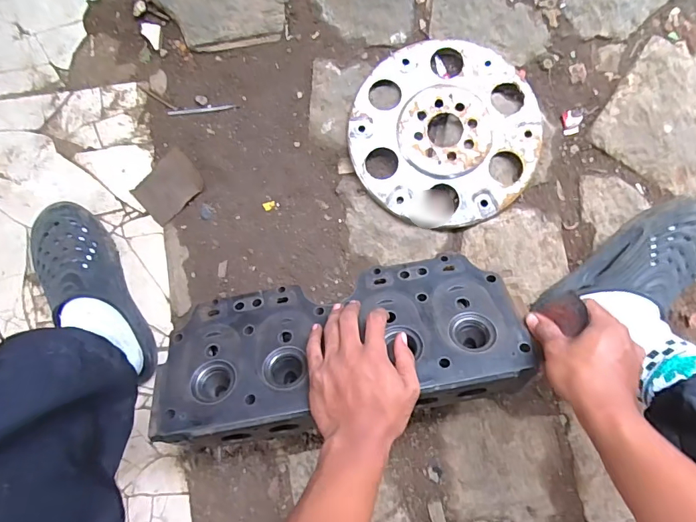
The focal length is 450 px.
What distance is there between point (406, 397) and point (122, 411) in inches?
12.26

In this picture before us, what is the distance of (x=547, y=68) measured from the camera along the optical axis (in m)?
0.660

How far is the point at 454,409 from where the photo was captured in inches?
25.35

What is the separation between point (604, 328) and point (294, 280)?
390 mm

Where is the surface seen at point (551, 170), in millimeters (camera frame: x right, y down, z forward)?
(291, -130, 658)

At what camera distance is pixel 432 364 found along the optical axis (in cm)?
48.5

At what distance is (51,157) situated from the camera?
64.9 cm

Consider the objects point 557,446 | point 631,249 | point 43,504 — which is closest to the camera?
point 43,504

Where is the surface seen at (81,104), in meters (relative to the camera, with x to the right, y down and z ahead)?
(-0.401, -0.235, 0.659)

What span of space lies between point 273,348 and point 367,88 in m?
0.389

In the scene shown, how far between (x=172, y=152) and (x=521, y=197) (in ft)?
1.691

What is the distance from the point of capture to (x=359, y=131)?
2.098 ft

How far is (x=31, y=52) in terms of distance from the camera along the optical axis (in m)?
0.652

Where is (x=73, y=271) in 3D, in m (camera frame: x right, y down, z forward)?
(-0.358, 0.014, 0.570)

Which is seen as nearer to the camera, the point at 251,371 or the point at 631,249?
the point at 251,371

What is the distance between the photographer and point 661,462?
1.083ft

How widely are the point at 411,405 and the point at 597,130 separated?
0.489m

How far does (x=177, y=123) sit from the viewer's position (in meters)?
0.658

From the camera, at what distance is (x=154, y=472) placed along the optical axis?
647 mm

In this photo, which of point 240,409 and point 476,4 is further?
point 476,4

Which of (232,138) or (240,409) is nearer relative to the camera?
(240,409)

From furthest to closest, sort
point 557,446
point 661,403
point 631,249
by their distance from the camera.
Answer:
point 557,446, point 631,249, point 661,403

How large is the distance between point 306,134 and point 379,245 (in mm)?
197
